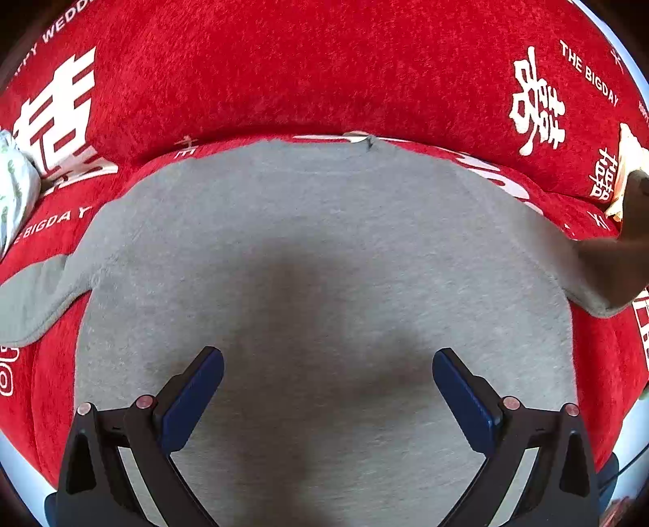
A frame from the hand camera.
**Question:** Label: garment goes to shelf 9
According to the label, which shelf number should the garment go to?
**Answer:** Shelf 9

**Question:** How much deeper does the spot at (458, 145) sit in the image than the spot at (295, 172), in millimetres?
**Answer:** The depth gap between the spot at (295, 172) and the farther spot at (458, 145) is 81 mm.

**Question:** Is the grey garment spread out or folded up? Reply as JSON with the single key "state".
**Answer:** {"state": "spread out"}

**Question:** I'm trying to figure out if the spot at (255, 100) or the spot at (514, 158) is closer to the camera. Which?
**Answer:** Comparing the spot at (255, 100) and the spot at (514, 158), the smaller distance from the camera belongs to the spot at (255, 100).

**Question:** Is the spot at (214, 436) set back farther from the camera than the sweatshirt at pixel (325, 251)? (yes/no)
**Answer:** No.

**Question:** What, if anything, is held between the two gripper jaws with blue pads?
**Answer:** Nothing, the jaws are open

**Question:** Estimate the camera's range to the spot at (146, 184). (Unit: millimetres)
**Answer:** The distance between the lens and the spot at (146, 184) is 219 mm.

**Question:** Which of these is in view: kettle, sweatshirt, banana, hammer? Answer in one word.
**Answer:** Sweatshirt

